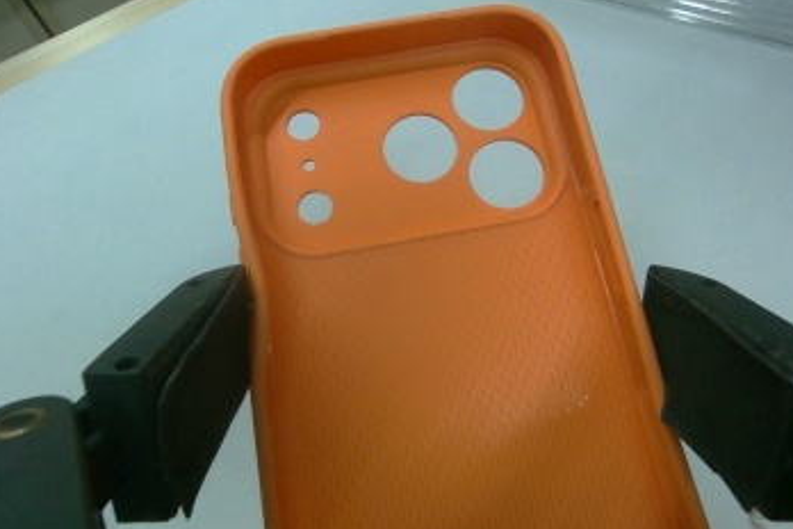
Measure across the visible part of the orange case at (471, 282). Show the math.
True span ≈ 6.7 cm
Edge pixels: (256, 306), (627, 266)
Apparent span = √((627 − 256)² + (306 − 266)²) = 373 px
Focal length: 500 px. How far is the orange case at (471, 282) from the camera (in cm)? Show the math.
Distance from the camera = focal length × true span ÷ apparent span = 500 × 6.7 ÷ 373 = 9.0 cm
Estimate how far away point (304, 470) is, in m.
0.09
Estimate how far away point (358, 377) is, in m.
0.09
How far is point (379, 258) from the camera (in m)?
0.10
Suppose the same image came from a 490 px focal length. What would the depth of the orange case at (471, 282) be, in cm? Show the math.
Distance from the camera = focal length × true span ÷ apparent span = 490 × 6.7 ÷ 373 = 8.8 cm
